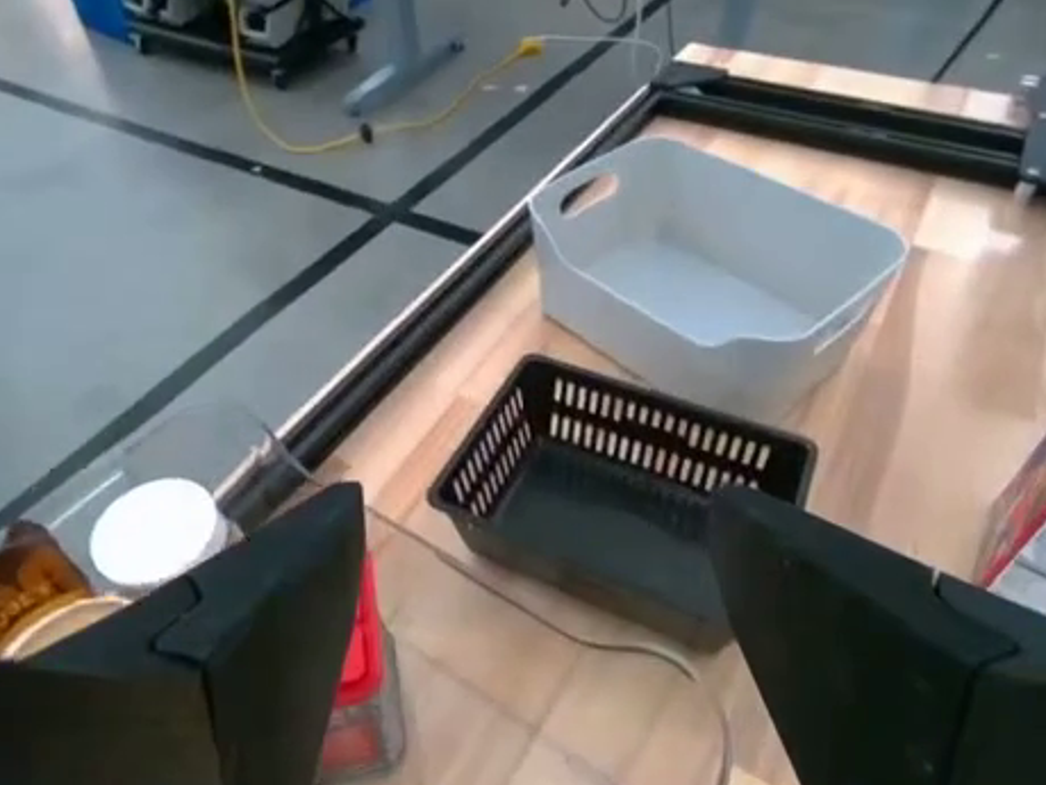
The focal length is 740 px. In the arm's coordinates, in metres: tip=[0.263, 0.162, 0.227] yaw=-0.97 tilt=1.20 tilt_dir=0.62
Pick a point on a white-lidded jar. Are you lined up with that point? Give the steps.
White-lidded jar: at (160, 531)
Going straight down, the gripper lands: below the image
Gap right in the image ≈ -0.130 m
Gap up in the image ≈ 0.095 m
Image right, in the arm's axes = (cos(yaw), sin(yaw)) = (cos(-0.97), sin(-0.97)) = (0.565, -0.825)
Image up, in the arm's axes = (-sin(yaw), cos(yaw)) = (0.825, 0.565)
Move = gap right × image right + gap up × image up = -0.130 × (0.565, -0.825) + 0.095 × (0.825, 0.565) = (0.005, 0.161) m
New position = tip + move = (0.263, 0.162) + (0.005, 0.161) = (0.268, 0.323) m
Length of the move = √(0.005² + 0.161²) = 0.161 m
Lined up (within 0.02 m)? 0.161 ≥ 0.02, so no
